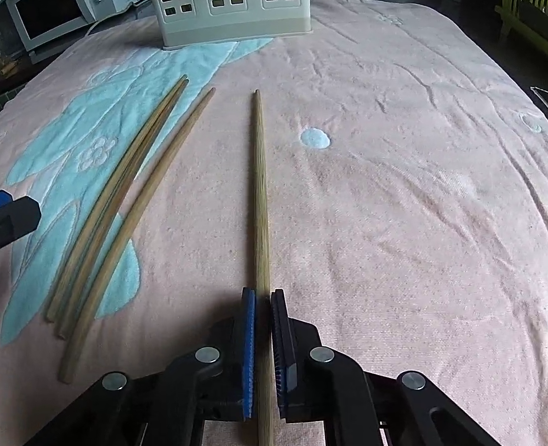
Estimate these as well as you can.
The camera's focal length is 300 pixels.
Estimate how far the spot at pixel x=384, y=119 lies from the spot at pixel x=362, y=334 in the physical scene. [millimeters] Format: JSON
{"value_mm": 155}

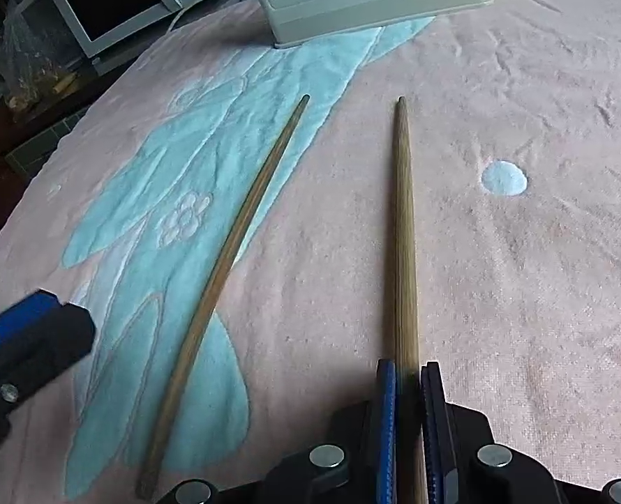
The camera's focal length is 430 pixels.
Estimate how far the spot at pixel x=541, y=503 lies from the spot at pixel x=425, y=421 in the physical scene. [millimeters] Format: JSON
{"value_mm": 37}

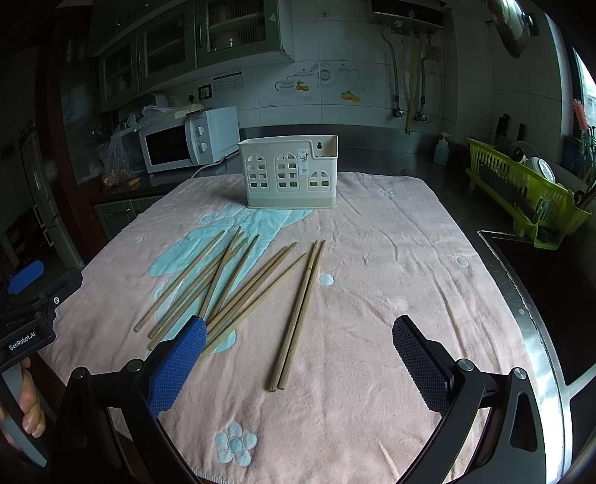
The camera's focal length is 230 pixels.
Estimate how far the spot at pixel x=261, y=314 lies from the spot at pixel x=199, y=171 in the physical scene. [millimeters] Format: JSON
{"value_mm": 784}

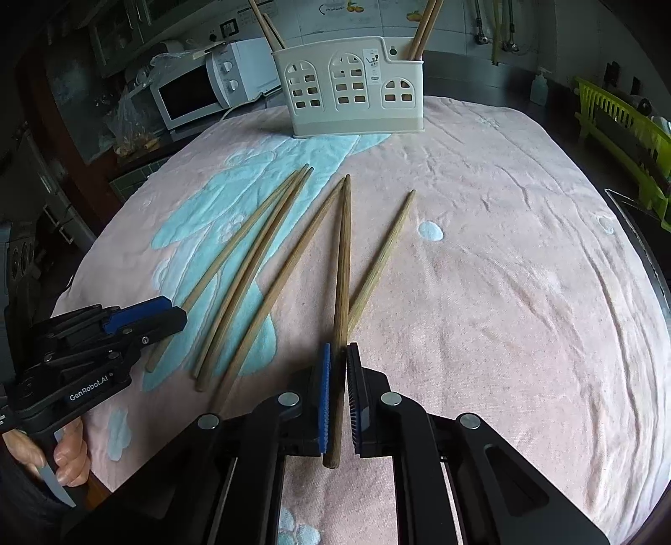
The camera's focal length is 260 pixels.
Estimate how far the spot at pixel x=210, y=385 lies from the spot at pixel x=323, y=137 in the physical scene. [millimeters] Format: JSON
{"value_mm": 330}

